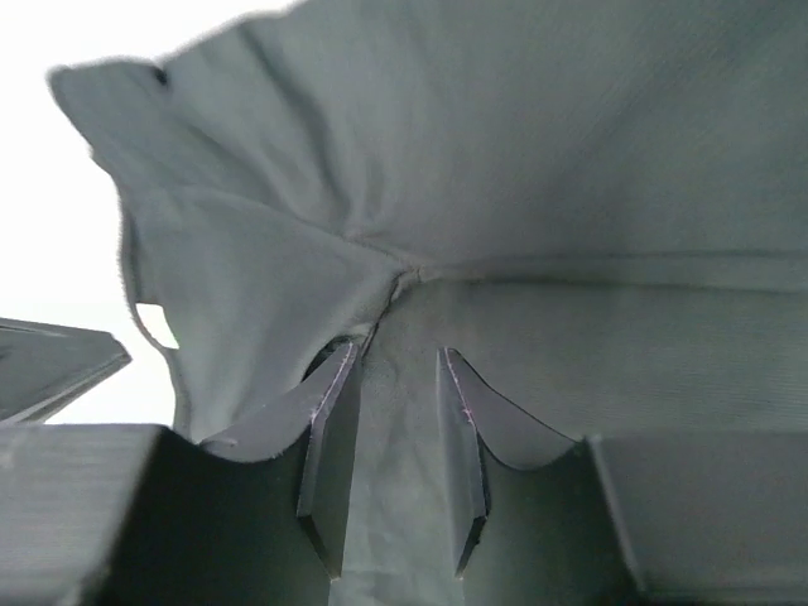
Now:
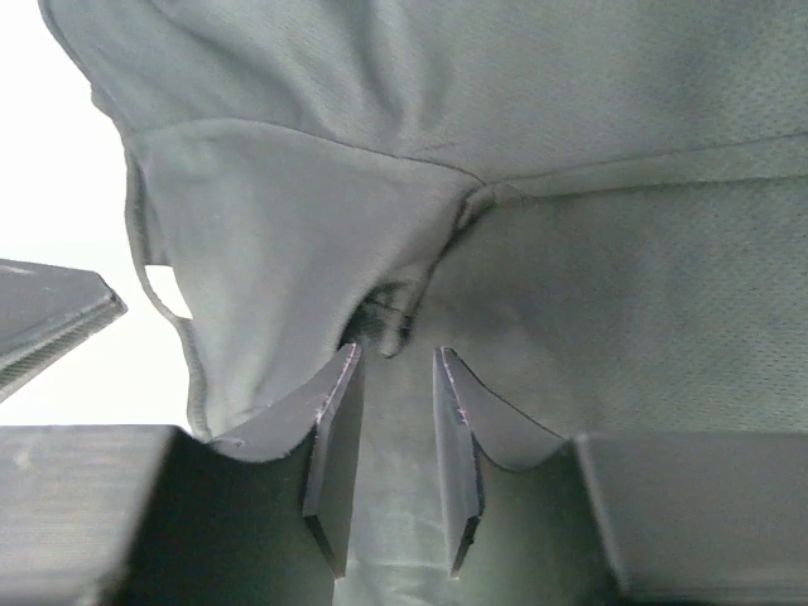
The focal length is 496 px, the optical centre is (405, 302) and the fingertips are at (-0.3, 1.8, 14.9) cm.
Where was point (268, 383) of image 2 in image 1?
[245, 411]
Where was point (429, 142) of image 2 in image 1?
[370, 229]
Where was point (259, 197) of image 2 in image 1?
[236, 254]
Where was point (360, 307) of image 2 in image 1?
[319, 353]
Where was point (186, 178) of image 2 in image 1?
[174, 232]
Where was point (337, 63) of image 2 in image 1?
[299, 160]
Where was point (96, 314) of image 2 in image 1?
[108, 368]
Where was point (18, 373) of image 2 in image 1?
[42, 414]
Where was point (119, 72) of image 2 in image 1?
[117, 143]
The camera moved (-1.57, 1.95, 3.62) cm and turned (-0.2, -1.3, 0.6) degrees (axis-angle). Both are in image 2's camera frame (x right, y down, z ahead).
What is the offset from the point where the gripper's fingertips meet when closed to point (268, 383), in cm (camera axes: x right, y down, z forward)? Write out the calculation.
Match in image 1: (245, 411)
Lens distortion: small
With the camera's turn undone = (245, 411) rotated by (0.2, 1.3, -0.6) degrees = (259, 410)
Disparity in y = 410 - 383 = 27 px
Pixels from centre = 410 - 302 = 108 px
Depth = (focal length * move down - pixels from centre * move ahead) / disparity = (496 * 1.95 - 108 * 3.62) / 27 = (967.2 - 390.96) / 27 = 576.24 / 27 = 21.3 cm
Right of the camera = (x - centre x) * depth / focal length = (268 - 405) * 21.3 / 496 = -5.9 cm
Down from the camera = (y - centre y) * depth / focal length = (383 - 302) * 21.3 / 496 = 3.5 cm
Offset = (right, down, depth) - fingertips = (-5.9, 3.5, 21.3) - (-0.3, 1.8, 14.9) = (-5.6, 1.7, 6.4) cm
Would closing now pinch that exact spot? no
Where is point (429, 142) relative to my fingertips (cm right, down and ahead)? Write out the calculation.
Match in image 1: (370, 229)
Lens distortion: small
With the camera's turn undone = (370, 229) rotated by (0.2, 1.3, -0.6) degrees = (381, 228)
Disparity in y = 228 - 142 = 86 px
Pixels from centre = 228 - 302 = -74 px
Depth = (focal length * move down - pixels from centre * move ahead) / disparity = (496 * 1.95 - (-74) * 3.62) / 86 = (967.2 - (-267.88)) / 86 = 1235.08 / 86 = 14.4 cm
Right of the camera = (x - centre x) * depth / focal length = (429 - 405) * 14.4 / 496 = 0.7 cm
Down from the camera = (y - centre y) * depth / focal length = (142 - 302) * 14.4 / 496 = -4.6 cm
Offset = (right, down, depth) - fingertips = (0.7, -4.6, 14.4) - (-0.3, 1.8, 14.9) = (1.0, -6.4, -0.5) cm
Would closing now pinch that exact spot? no
